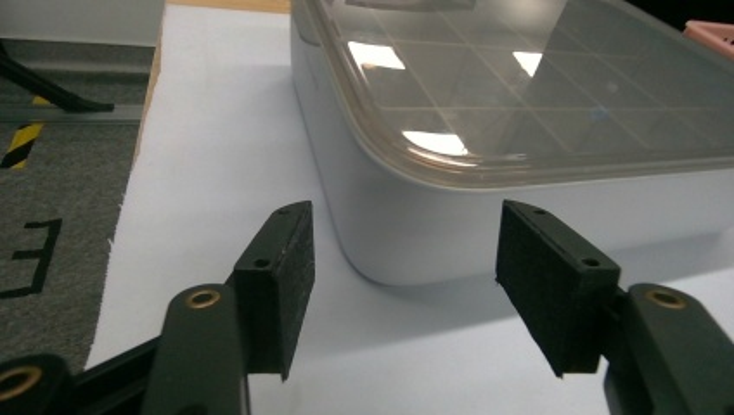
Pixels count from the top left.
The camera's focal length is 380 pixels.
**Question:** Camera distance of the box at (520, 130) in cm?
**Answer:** About 20.8 centimeters.

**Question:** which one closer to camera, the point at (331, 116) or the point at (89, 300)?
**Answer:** The point at (331, 116), it seems.

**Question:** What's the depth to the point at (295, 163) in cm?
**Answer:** Roughly 23.7 centimeters.

